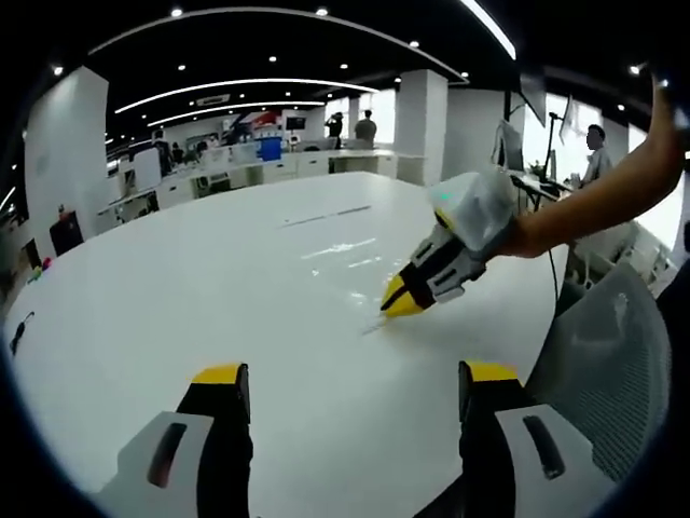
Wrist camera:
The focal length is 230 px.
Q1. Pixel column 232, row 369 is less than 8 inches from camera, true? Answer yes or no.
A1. yes

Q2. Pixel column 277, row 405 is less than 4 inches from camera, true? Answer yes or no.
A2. no

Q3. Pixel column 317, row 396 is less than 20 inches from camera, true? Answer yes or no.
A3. yes

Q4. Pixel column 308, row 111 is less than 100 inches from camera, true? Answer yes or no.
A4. no

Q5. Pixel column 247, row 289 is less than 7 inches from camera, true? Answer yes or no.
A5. no

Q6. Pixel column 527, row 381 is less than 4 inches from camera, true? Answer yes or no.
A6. no

